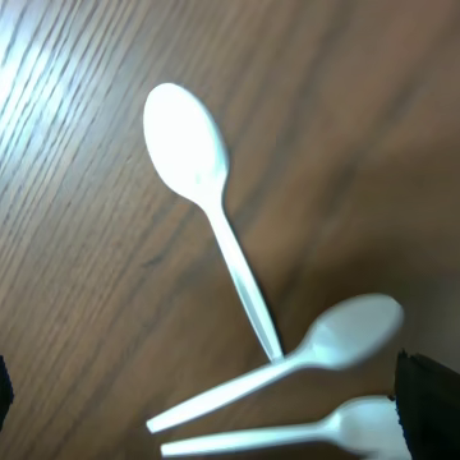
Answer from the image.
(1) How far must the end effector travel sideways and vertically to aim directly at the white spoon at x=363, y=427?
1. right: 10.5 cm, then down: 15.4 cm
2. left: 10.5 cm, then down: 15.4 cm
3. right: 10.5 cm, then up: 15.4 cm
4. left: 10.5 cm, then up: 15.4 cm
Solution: 1.
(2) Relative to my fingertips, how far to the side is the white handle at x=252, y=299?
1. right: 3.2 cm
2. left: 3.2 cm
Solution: 1.
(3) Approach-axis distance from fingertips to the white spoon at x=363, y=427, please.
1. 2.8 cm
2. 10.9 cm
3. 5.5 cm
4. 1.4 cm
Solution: 2.
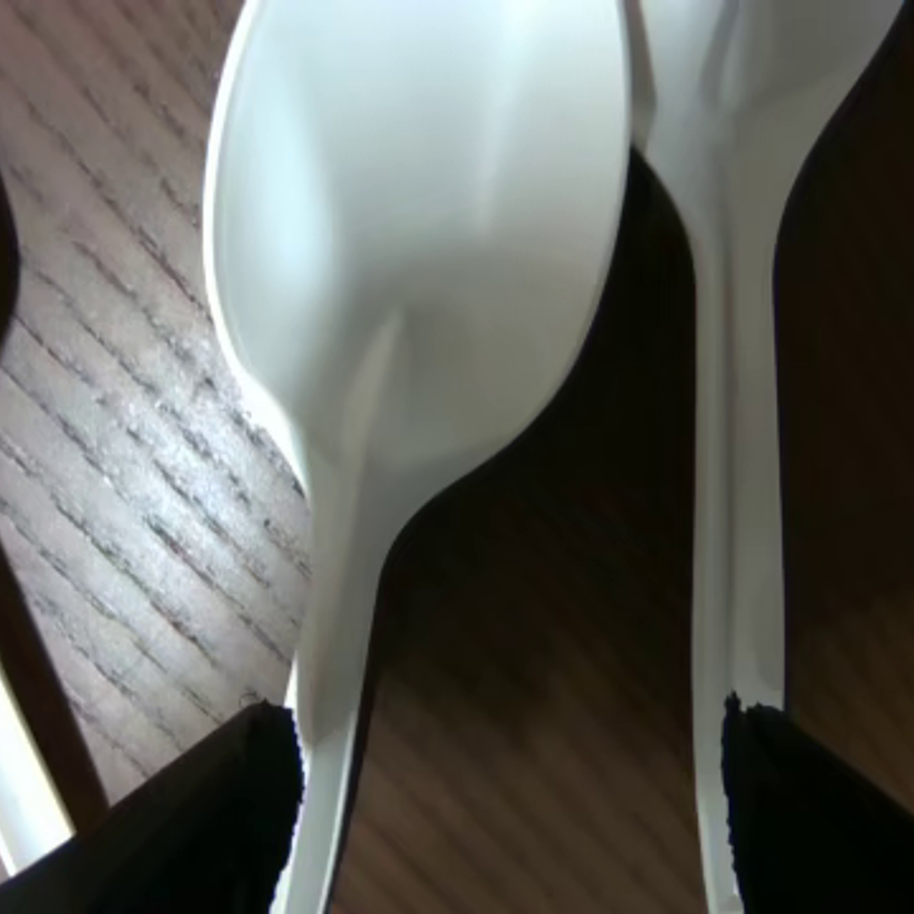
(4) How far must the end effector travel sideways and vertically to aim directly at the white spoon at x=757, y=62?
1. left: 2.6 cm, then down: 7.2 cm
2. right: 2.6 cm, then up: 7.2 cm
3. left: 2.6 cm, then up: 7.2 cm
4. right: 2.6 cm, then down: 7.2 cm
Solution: 2.
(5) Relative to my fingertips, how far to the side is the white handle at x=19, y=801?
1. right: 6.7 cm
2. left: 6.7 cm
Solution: 2.
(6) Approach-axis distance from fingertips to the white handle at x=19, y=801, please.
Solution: 1.1 cm
